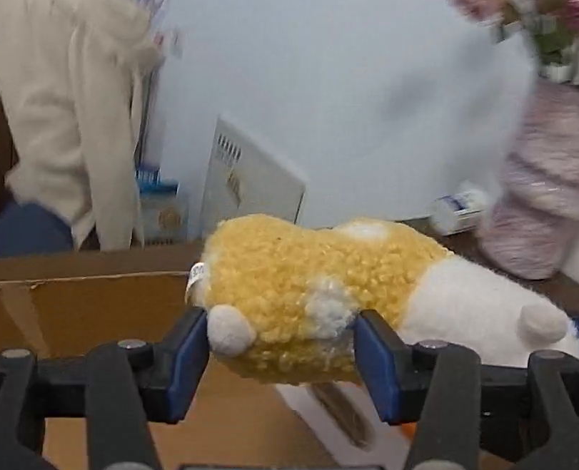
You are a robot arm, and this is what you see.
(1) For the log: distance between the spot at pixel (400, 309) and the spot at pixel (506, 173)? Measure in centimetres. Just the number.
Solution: 50.9
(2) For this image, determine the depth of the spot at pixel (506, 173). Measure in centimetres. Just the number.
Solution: 60.5
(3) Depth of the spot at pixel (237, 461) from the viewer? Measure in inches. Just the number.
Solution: 12.1
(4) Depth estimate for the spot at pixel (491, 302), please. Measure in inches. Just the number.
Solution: 6.3
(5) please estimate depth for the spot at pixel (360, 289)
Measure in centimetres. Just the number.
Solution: 15.7
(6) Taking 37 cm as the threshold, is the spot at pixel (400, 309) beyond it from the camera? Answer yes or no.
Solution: no
